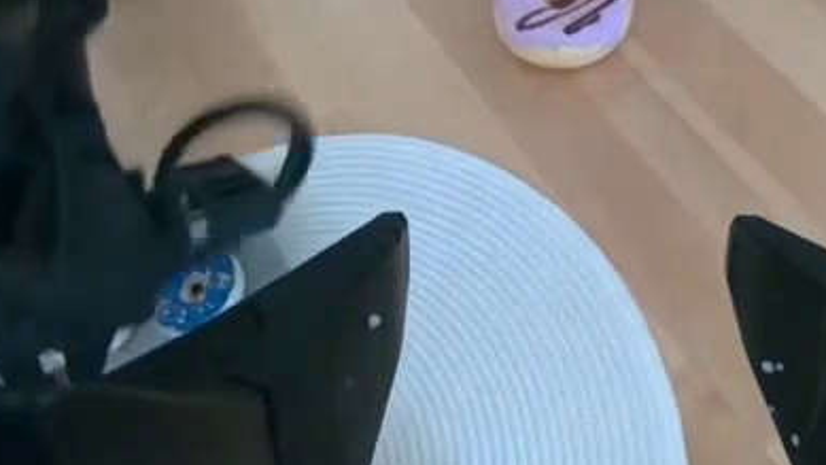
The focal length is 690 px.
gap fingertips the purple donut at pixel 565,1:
30.9 centimetres.
